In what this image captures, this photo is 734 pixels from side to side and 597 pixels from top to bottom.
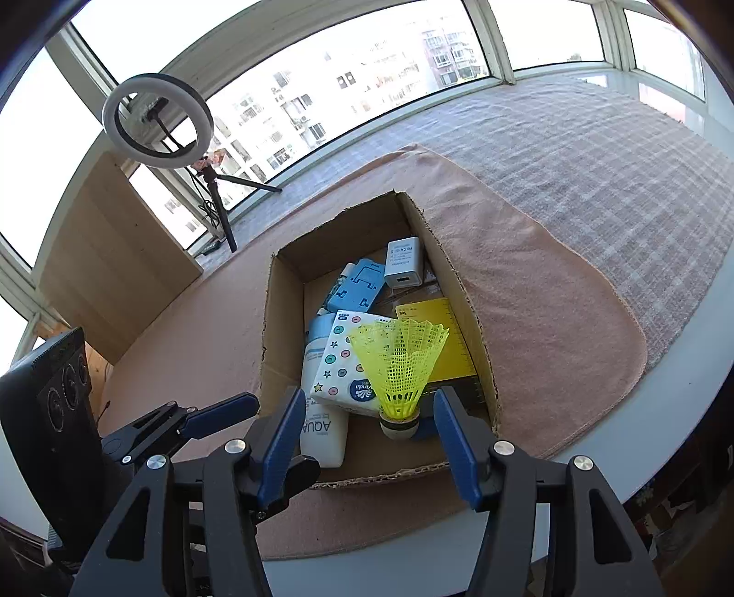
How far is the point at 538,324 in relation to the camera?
205 mm

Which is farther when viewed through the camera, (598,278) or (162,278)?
(162,278)

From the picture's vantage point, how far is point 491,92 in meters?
0.503

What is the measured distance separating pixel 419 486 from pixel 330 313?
17.5 cm

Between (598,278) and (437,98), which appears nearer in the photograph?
(598,278)

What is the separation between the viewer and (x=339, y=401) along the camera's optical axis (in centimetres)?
18.9

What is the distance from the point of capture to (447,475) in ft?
0.593

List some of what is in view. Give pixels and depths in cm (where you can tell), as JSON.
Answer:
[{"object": "yellow ruler", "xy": [454, 355], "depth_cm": 20.6}, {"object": "yellow shuttlecock", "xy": [399, 363]}, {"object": "tabletop", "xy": [652, 413]}]

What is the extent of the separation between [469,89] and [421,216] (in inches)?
24.61

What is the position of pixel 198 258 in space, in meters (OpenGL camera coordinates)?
(-0.450, 0.158, -0.642)

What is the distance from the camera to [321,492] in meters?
0.212

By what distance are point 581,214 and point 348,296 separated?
27.9 centimetres

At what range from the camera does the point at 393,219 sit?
0.990 ft

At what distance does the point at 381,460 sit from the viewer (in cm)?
20.2

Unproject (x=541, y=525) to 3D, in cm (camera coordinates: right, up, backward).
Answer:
(12.2, -14.6, -13.1)

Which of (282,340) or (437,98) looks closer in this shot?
(282,340)

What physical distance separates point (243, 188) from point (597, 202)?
742 mm

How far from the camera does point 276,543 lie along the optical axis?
19.6 centimetres
